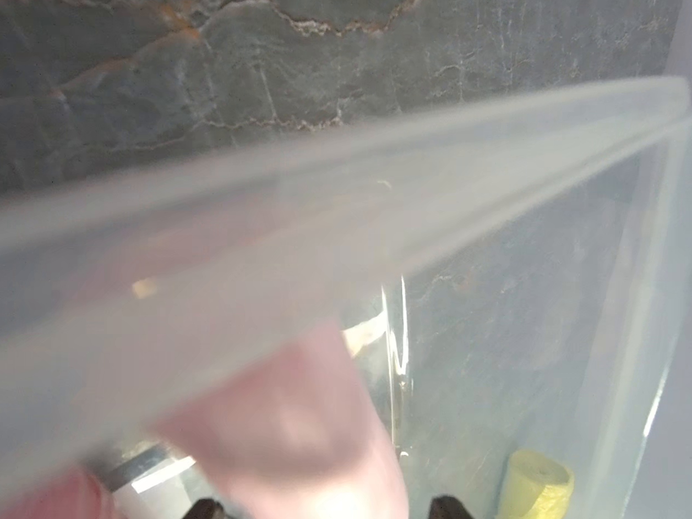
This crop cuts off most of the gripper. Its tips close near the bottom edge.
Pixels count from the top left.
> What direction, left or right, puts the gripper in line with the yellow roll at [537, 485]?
Right.
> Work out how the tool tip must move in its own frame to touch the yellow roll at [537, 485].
Right: 18.6 centimetres; down: 18.1 centimetres; forward: 15.5 centimetres.
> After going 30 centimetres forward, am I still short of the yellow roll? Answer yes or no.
No.
